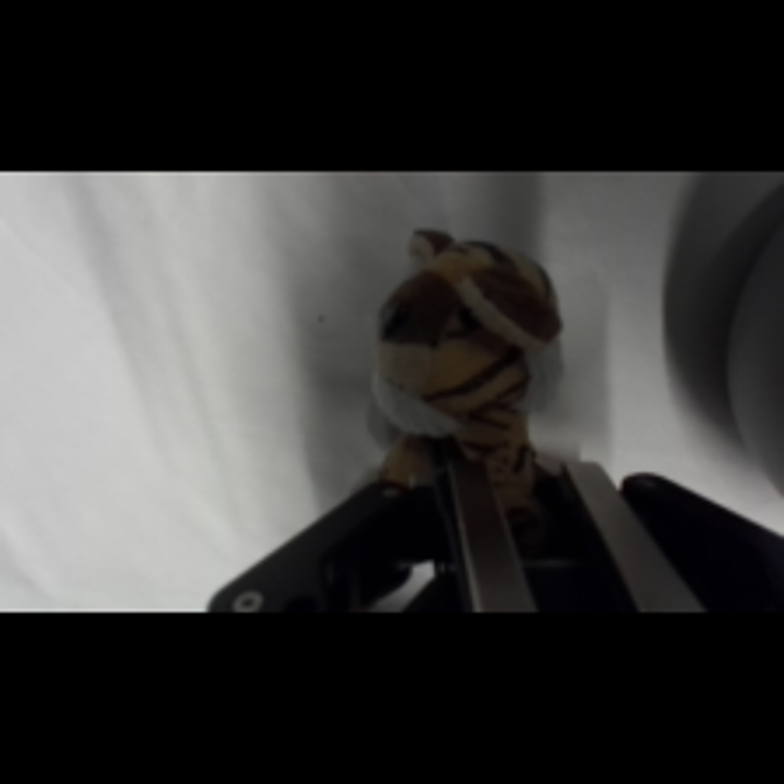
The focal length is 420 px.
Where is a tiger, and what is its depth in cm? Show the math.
Position in the image: (460, 337)
Edges: (381, 363), (526, 385)
Size in pixels = sqrt((526 - 381)^2 + (385 - 363)^2) = 147 px
Real size: about 4.1 cm
Distance = focal length * real size / size in pixels = 420 * 4.1 / 147 = 11.7 cm
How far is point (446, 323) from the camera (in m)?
0.117
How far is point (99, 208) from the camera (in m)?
0.167
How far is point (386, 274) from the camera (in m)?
0.171
